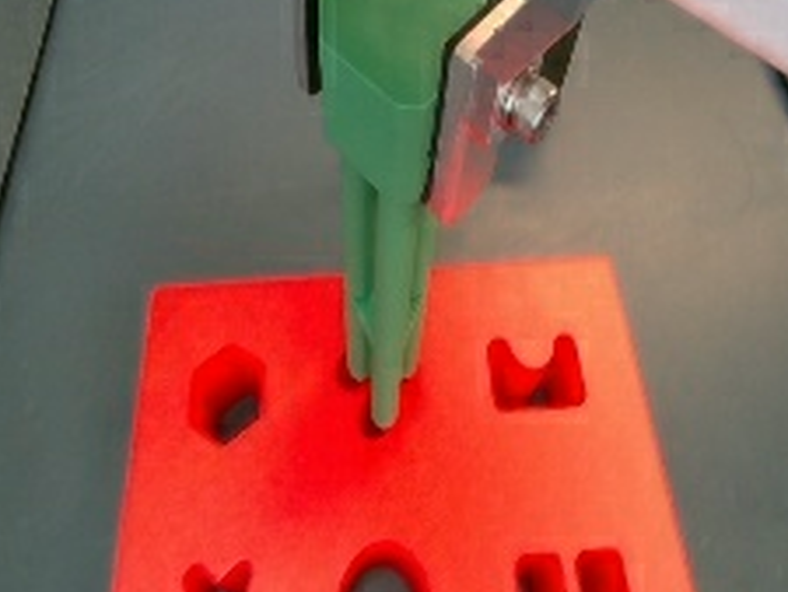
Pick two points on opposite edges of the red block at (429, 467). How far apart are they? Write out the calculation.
Real size ~ 22.7 cm
Opposite edges: (131, 467), (660, 467)
Size in the image = 660 - 131 = 529 px
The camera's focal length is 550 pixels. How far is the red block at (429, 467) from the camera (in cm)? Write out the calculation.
Distance from the camera = focal length * real size / size in the image = 550 * 22.7 / 529 = 23.6 cm
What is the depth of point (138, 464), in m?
0.236
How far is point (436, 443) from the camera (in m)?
0.237
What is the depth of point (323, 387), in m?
0.249
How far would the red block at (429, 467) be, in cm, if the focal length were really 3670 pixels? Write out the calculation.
Distance from the camera = focal length * real size / size in the image = 3670 * 22.7 / 529 = 157.5 cm
